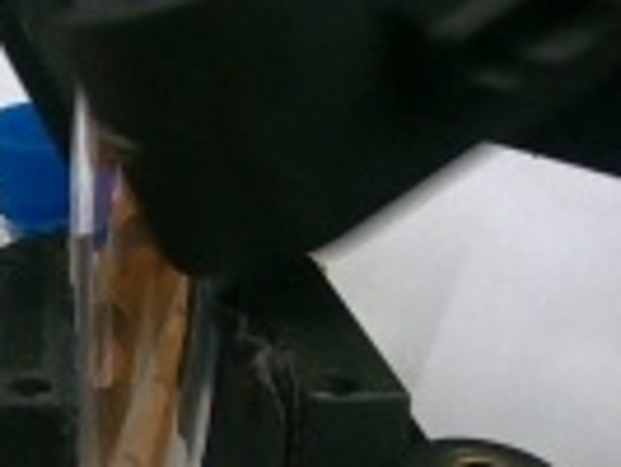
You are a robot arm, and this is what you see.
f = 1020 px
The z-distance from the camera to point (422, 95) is 76mm.
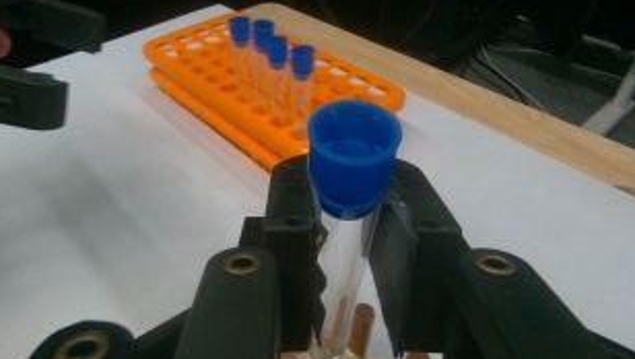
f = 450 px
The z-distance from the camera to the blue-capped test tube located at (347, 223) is 80mm.
